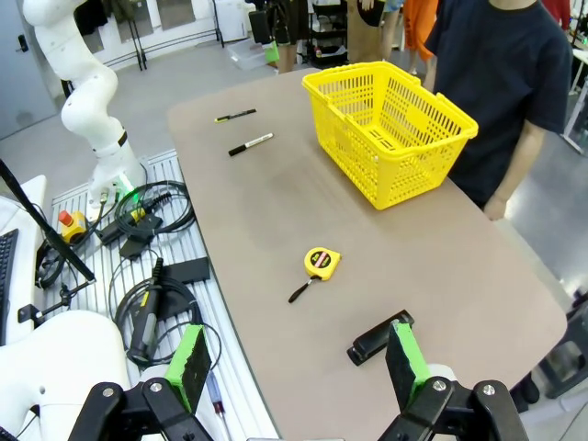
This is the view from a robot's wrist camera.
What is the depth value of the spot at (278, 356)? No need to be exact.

52 centimeters

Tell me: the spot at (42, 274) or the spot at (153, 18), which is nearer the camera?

The spot at (42, 274)

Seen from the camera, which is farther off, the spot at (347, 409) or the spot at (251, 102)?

The spot at (251, 102)

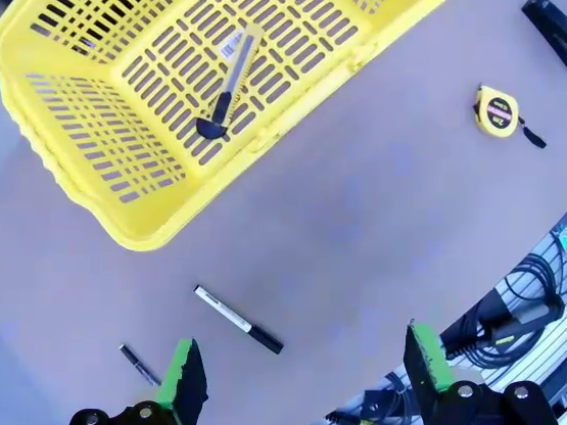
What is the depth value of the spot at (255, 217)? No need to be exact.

44 centimeters

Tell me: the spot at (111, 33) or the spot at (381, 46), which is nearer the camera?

The spot at (381, 46)

